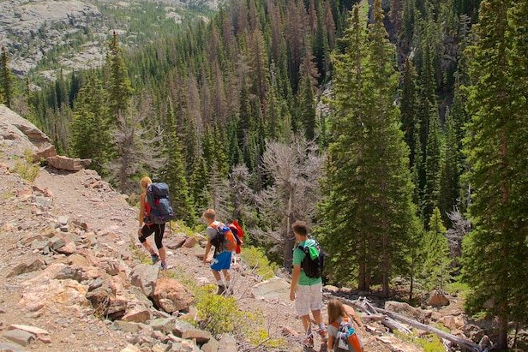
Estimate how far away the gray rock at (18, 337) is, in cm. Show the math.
Endpoints: (4, 331), (30, 341)
True size: about 32.8 cm
Size in the image = sqrt((30 - 4)^2 + (341 - 331)^2) = 28 px
Focal length: about 460 px
Distance from the camera = focal length * true size / size in the image = 460 * 32.8 / 28 = 538.9 cm
